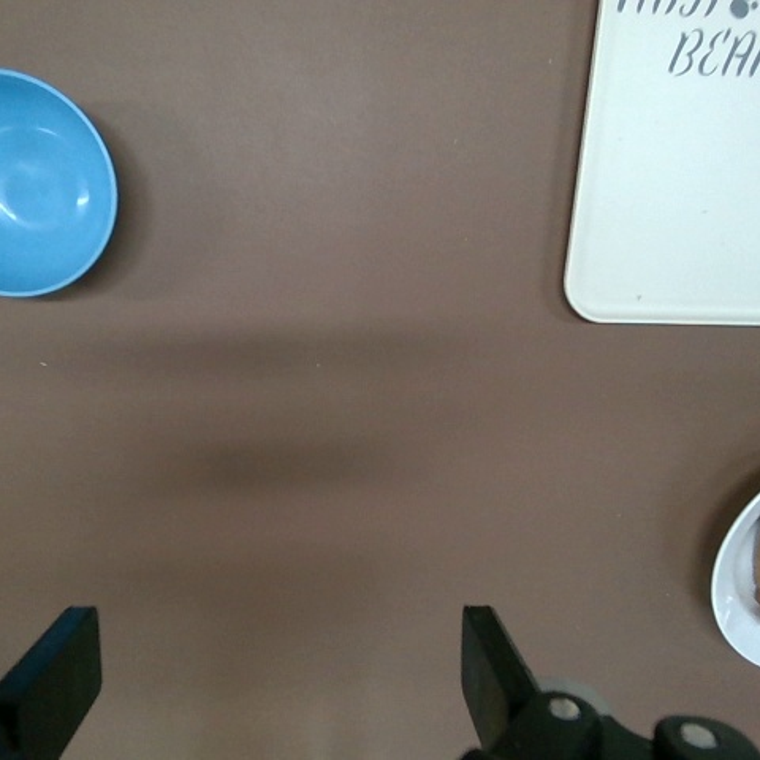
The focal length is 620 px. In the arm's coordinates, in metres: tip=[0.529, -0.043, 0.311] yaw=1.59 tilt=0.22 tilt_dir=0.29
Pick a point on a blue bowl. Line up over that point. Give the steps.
Blue bowl: at (2, 174)
Going straight down, the gripper lands at: (281, 346)
Gap right in the image: about -0.182 m
Gap up in the image: about 0.128 m
Image right, in the arm's axes = (cos(yaw), sin(yaw)) = (cos(1.59), sin(1.59)) = (-0.019, 1.000)
Image up, in the arm's axes = (-sin(yaw), cos(yaw)) = (-1.000, -0.019)
Move = gap right * image right + gap up * image up = -0.182 * (-0.019, 1.000) + 0.128 * (-1.000, -0.019) = (-0.125, -0.184) m
Goal = tip + move = (0.529, -0.043) + (-0.125, -0.184) = (0.404, -0.227) m
Distance to move = sqrt((-0.125)^2 + (-0.184)^2) = 0.222 m
Lined up before moving (within 0.02 m)? 0.222 >= 0.02, so no
